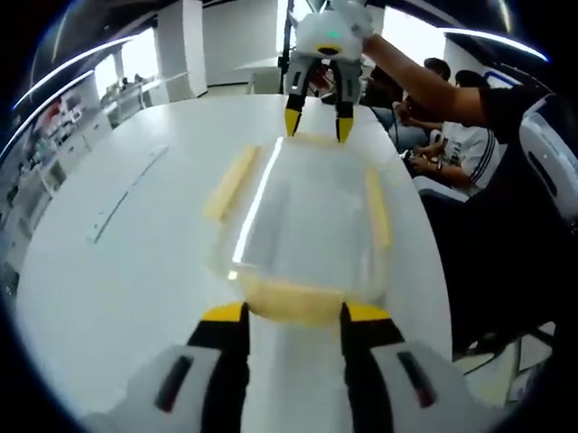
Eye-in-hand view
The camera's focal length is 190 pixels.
<question>depth from camera for the storage box at pixel column 302, row 221
[1] 146 millimeters [2] 255 millimeters</question>
<answer>2</answer>
<question>What distance separates point column 414, row 248 from the camera?
[1] 64 millimeters [2] 122 millimeters [3] 33 millimeters [4] 233 millimeters</question>
<answer>4</answer>
<question>Camera distance of point column 341, row 153?
[1] 371 millimeters [2] 177 millimeters [3] 84 millimeters</question>
<answer>1</answer>
<question>Camera-to-point column 220, row 296 range?
[1] 92 millimeters [2] 184 millimeters [3] 365 millimeters [4] 46 millimeters</question>
<answer>2</answer>
<question>For this image, determine the depth of point column 372, row 147.
[1] 1173 millimeters [2] 407 millimeters [3] 240 millimeters [4] 691 millimeters</question>
<answer>2</answer>
<question>Is the camera more than 470 millimeters away from point column 425, row 281?
[1] No [2] Yes</question>
<answer>1</answer>
<question>Could you figure out which of point column 355, row 314 and point column 218, row 73 is farther away?
[1] point column 218, row 73 [2] point column 355, row 314</question>
<answer>1</answer>
<question>Using depth, how far is point column 372, row 147 from the storage box at pixel column 302, row 221?
[1] 612 millimeters [2] 291 millimeters</question>
<answer>2</answer>
